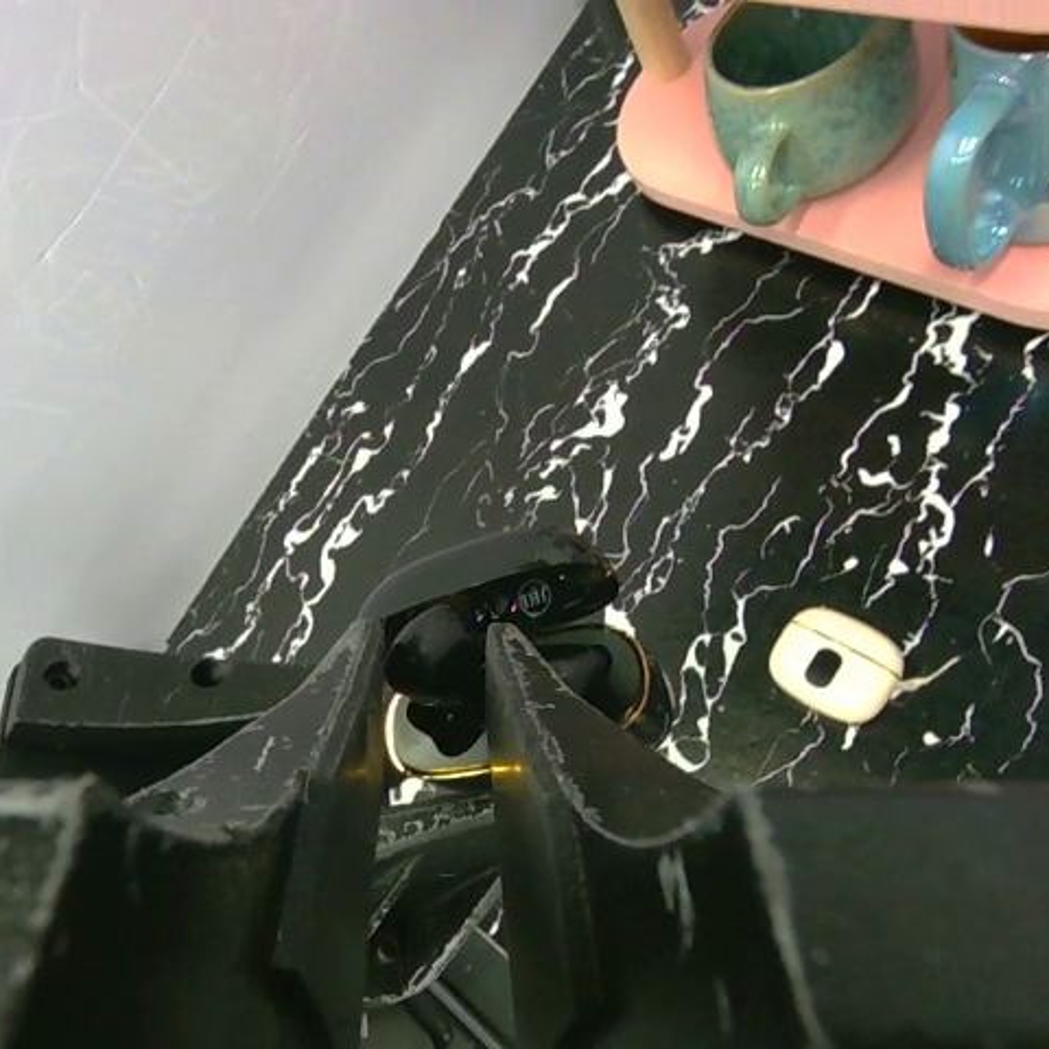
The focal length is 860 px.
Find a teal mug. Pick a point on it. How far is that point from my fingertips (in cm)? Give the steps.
Where the fingertips would meet: at (430, 645), depth: about 14.9 cm
Teal mug: at (809, 88), depth: about 41.2 cm
Ahead = object depth - fingertip depth = 41.2 - 14.9 = 26.3 cm
Right of the fingertips: about 18.1 cm
Down from the fingertips: about -23.6 cm
Straight-line distance = sqrt(ahead^2 + right^2 + down^2) = sqrt(26.3^2 + 18.1^2 + (-23.6)^2) = 39.7 cm
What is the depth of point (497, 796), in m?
0.150
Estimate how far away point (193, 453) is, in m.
0.669
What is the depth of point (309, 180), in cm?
64.8
